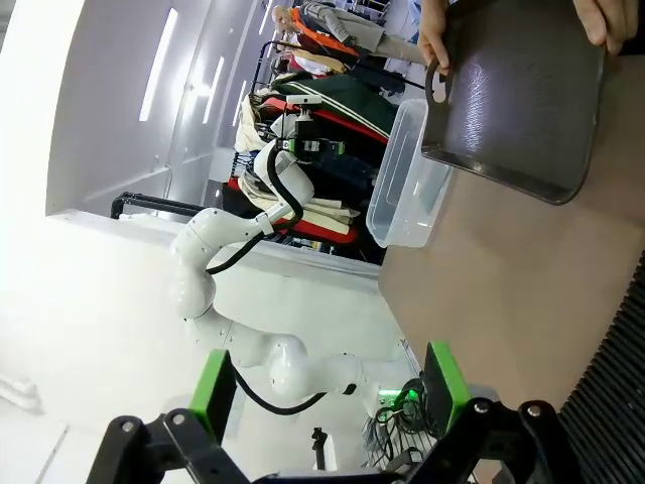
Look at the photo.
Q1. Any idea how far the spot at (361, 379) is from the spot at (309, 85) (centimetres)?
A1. Around 141.6 centimetres.

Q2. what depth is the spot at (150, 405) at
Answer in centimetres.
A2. Around 218.6 centimetres.

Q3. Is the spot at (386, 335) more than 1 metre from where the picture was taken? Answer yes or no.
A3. Yes.

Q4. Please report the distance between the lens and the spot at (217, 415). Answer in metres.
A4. Around 0.107 metres.

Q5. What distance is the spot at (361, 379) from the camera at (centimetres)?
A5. Around 95.4 centimetres.

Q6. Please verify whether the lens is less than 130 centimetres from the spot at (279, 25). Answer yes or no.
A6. No.

